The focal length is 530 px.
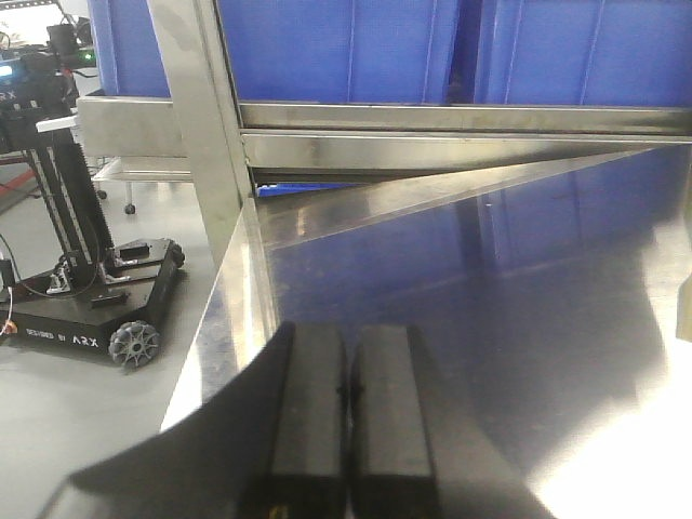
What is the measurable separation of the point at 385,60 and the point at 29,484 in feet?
3.82

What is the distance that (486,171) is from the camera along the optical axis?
0.61 meters

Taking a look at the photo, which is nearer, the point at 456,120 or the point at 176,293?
the point at 456,120

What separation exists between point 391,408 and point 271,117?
58.1cm

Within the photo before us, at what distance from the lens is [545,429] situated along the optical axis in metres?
0.27

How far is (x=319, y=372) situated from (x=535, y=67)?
65.9cm

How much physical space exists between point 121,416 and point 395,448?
1443 millimetres

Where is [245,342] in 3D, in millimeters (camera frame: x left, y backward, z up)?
(55, -339, -68)

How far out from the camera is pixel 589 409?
0.29 meters

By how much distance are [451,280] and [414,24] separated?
0.38m

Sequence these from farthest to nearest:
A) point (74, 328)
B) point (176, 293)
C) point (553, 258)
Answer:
point (176, 293), point (74, 328), point (553, 258)

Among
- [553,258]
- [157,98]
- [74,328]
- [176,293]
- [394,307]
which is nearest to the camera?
[394,307]

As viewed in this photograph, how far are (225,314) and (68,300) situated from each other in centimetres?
148.9

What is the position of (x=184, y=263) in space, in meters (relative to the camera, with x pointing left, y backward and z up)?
(0.572, -2.061, -0.108)

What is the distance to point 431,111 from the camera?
64.1 cm

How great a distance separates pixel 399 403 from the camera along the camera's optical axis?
0.267 feet

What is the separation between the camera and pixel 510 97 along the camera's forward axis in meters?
0.67

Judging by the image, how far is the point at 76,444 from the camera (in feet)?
4.15

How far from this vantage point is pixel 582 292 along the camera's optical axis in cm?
37.6

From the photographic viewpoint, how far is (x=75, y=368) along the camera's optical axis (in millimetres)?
1524

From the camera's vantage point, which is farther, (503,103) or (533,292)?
(503,103)

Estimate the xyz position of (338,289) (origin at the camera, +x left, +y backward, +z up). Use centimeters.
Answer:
(-0.4, -39.7, -4.0)

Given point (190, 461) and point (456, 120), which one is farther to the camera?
point (456, 120)
